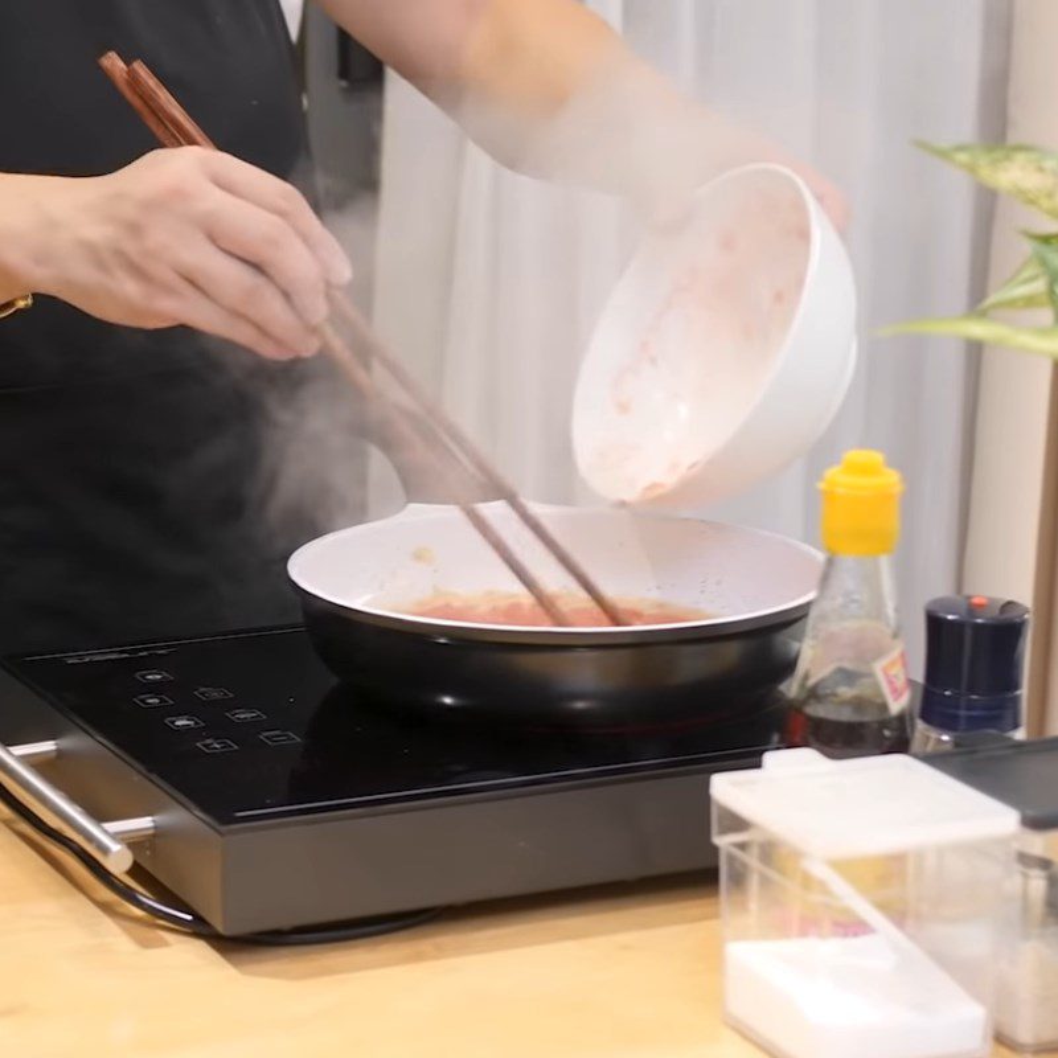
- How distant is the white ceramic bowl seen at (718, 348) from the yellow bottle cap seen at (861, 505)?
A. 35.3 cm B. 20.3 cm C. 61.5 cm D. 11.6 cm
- A
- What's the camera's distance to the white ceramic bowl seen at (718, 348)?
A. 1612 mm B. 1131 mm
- A
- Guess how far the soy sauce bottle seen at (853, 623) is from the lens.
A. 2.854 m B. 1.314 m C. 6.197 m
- B
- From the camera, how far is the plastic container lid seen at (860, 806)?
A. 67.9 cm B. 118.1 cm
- B
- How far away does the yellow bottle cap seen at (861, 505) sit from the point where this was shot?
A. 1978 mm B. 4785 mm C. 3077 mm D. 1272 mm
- D
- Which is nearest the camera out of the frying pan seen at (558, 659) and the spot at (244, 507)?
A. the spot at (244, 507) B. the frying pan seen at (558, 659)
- B
